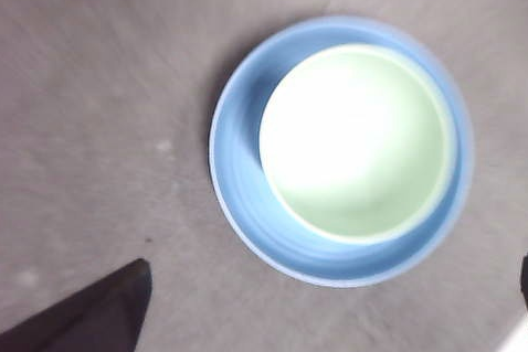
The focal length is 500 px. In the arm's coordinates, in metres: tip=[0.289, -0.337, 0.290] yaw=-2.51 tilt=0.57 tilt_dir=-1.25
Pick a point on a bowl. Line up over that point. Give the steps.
Bowl: pixel (358, 139)
Spot straight below the gripper: (275, 250)
Gap right in the picture ≈ 0.065 m
Gap up in the picture ≈ 0.087 m
Picture right, in the arm's axes = (cos(yaw), sin(yaw)) = (cos(-2.51), sin(-2.51)) = (-0.807, -0.590)
Picture up, in the arm's axes = (-sin(yaw), cos(yaw)) = (0.590, -0.807)
Move = gap right · picture right + gap up · picture up = 0.065 · (-0.807, -0.590) + 0.087 · (0.590, -0.807) = (-0.001, -0.109) m
New position = tip + move = (0.289, -0.337) + (-0.001, -0.109) = (0.288, -0.446) m
Distance to move = √((-0.001)² + (-0.109)²) = 0.109 m
Lined up already (within 0.02 m)? 0.109 ≥ 0.02, so no
